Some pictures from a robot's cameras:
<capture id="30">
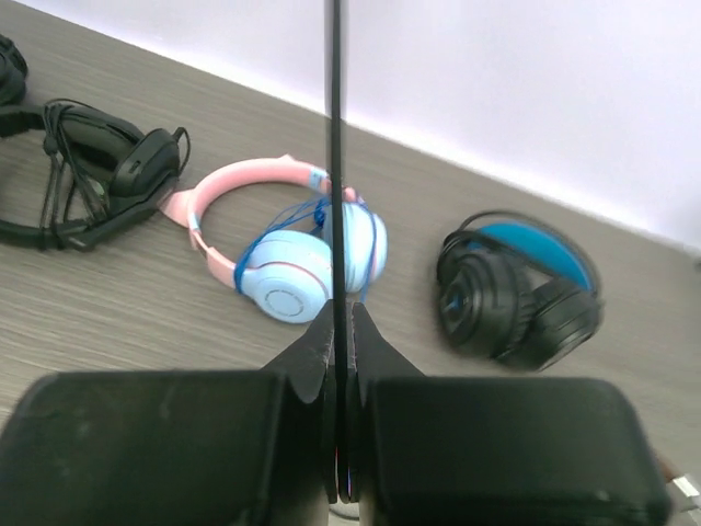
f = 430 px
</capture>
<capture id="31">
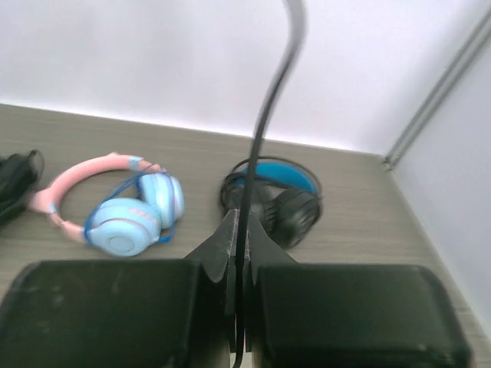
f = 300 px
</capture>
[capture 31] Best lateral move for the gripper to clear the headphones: right.
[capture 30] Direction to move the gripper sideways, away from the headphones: left.
